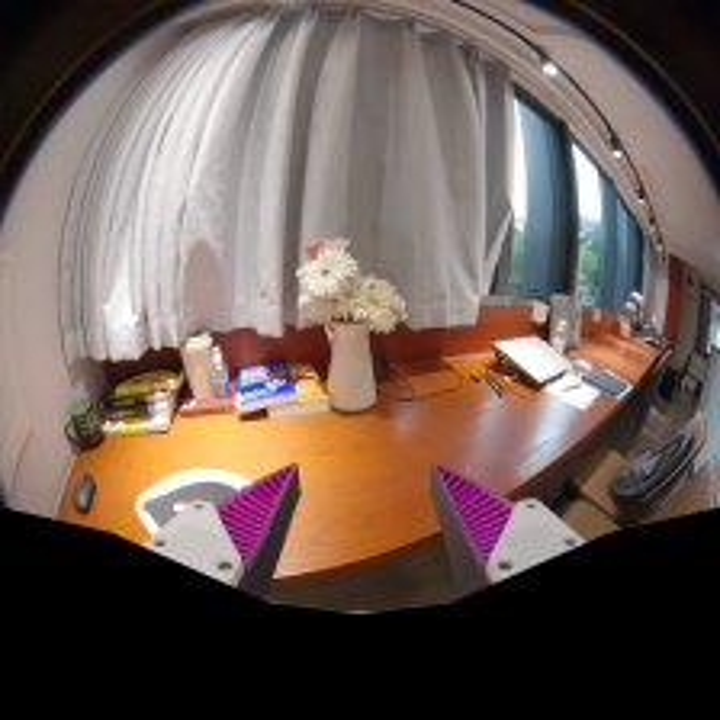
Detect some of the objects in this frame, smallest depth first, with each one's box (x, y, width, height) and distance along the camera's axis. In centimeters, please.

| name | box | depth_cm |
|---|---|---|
| white flower | [296, 248, 64, 51] | 52.3 |
| white flower | [350, 276, 58, 55] | 56.5 |
| white flower | [299, 292, 39, 33] | 57.8 |
| clear plastic bottle | [212, 347, 19, 52] | 61.9 |
| white flower vase | [325, 325, 51, 86] | 66.6 |
| blue book | [235, 360, 61, 55] | 67.7 |
| silver laptop | [495, 334, 77, 52] | 89.1 |
| clear plastic bottle | [550, 318, 19, 36] | 102.1 |

